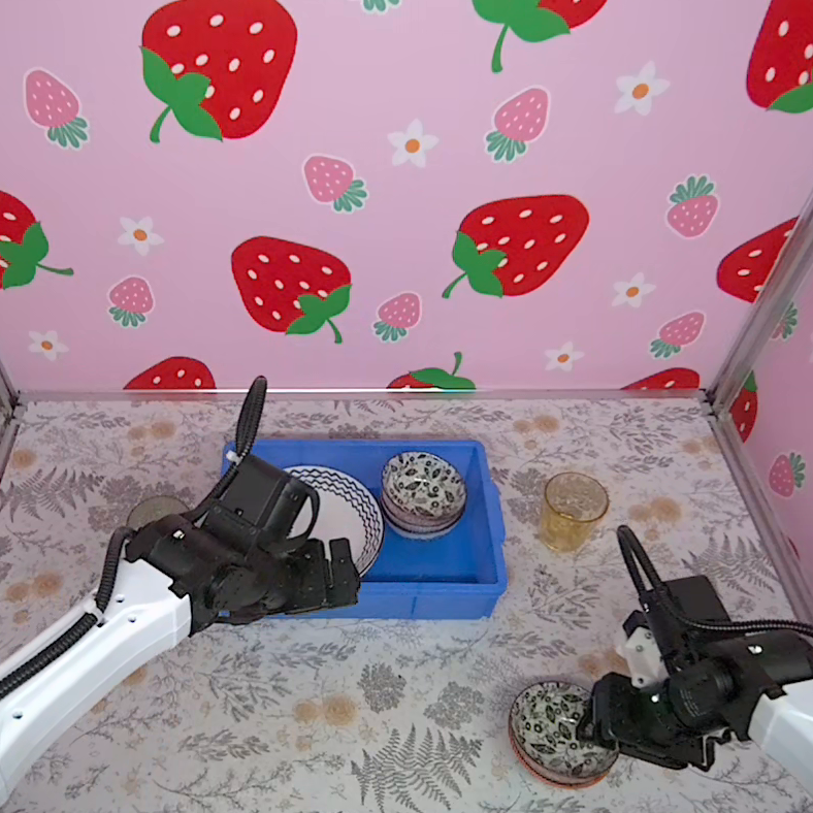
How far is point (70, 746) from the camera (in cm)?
88.2
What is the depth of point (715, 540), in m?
1.067
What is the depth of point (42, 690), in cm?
46.6
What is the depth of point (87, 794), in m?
0.850
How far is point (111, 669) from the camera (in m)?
0.506
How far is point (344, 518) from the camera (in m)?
1.047
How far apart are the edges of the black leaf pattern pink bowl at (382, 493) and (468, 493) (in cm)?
11.8
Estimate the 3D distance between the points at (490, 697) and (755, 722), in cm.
38.7
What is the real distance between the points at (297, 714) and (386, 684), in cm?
11.5
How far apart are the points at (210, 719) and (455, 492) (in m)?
0.432
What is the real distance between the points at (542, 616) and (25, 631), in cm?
67.4
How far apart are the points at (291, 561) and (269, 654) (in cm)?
28.7
